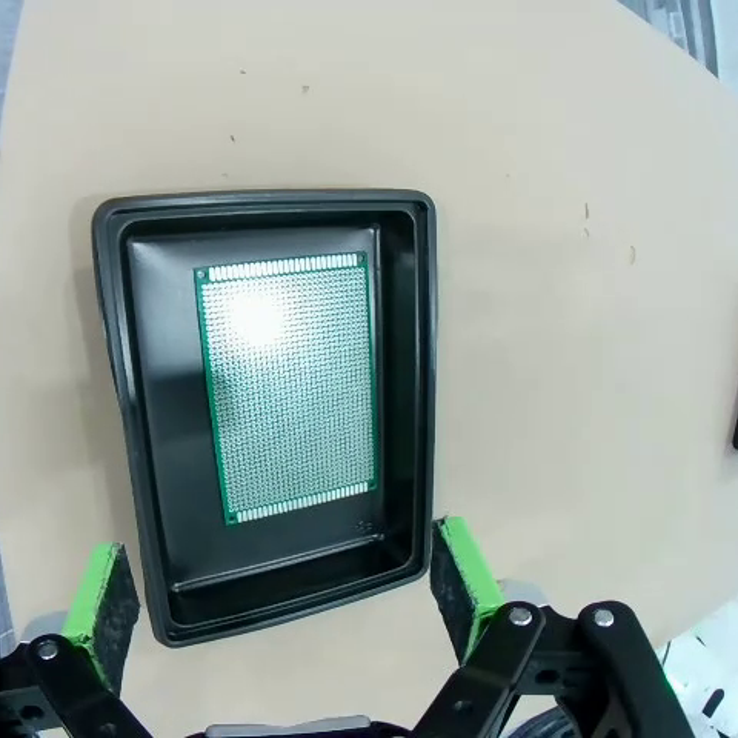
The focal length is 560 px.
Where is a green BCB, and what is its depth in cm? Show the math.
Pixel: (288, 386)
Edge pixels: (278, 260), (309, 506)
Span in the image = sqrt((309 - 278)**2 + (506 - 260)**2) = 248 px
Real span ~ 11.8 cm
Depth = focal length * real span / span in the image = 560 * 11.8 / 248 = 26.6 cm
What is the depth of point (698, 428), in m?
0.40
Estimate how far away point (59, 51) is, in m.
0.18
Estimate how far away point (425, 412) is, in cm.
24.8
